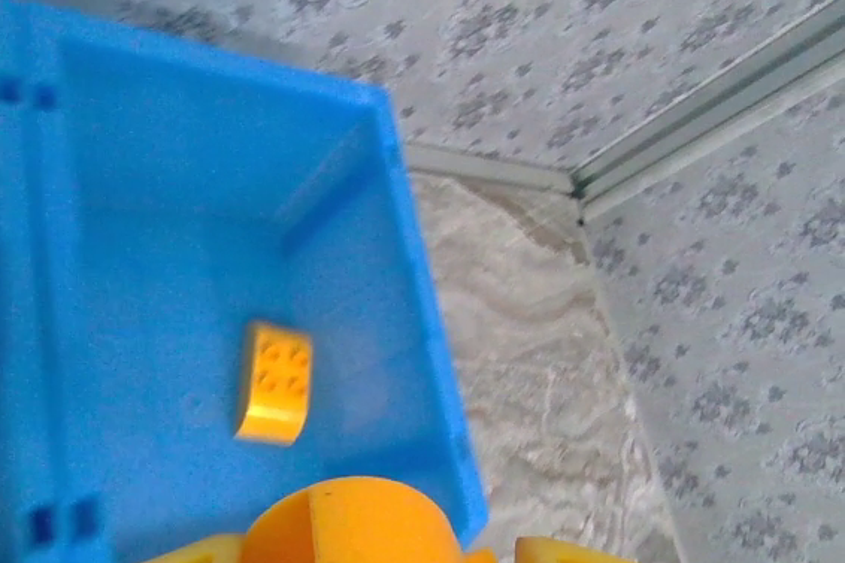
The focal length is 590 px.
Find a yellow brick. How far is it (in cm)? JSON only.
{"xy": [275, 375], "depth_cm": 30.3}
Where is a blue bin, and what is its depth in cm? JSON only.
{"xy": [114, 193], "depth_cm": 28.8}
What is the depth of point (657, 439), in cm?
56.9
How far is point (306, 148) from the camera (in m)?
0.290
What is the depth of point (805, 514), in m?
0.465
